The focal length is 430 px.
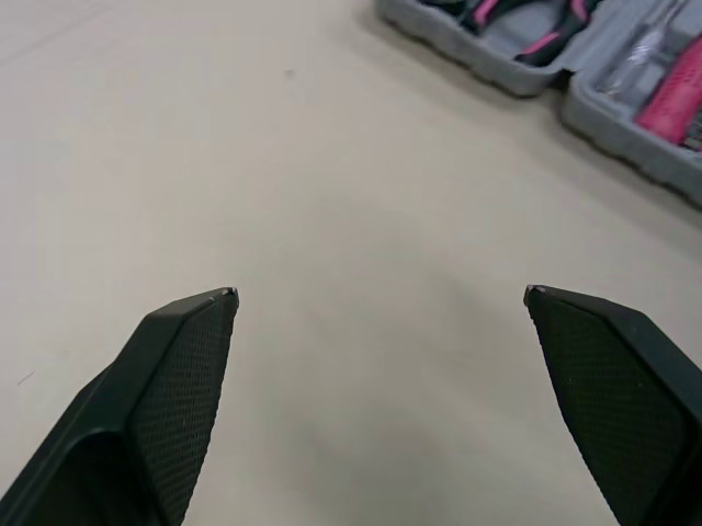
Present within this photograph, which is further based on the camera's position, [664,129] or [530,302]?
[664,129]

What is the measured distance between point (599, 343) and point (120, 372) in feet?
0.251

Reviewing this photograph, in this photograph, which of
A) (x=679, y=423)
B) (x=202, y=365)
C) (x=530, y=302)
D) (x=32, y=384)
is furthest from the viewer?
(x=32, y=384)

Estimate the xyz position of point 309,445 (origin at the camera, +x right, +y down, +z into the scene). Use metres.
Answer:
(-0.010, 0.047, 0.111)

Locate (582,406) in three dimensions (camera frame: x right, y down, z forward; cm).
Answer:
(4.3, 2.6, 7.8)

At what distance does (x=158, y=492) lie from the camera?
0.062 metres

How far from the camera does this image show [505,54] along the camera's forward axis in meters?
0.212

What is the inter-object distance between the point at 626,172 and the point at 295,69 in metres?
0.167

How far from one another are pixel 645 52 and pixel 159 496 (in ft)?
0.879

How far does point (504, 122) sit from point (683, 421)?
6.92 inches

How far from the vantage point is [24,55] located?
0.224 m

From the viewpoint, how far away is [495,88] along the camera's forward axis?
0.215 m

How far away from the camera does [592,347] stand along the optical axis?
0.075 metres

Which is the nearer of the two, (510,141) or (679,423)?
(679,423)

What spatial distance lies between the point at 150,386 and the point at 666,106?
24.7cm

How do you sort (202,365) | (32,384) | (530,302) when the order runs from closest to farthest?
(202,365) → (530,302) → (32,384)

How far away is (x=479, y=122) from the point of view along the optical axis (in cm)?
20.4

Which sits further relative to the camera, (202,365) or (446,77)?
(446,77)

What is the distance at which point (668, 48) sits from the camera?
219 millimetres

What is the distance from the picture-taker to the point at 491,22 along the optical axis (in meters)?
0.221

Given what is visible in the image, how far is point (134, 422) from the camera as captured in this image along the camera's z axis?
2.22 inches

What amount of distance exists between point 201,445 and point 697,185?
22.0 cm

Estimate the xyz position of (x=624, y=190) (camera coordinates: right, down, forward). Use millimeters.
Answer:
(123, -33, 191)
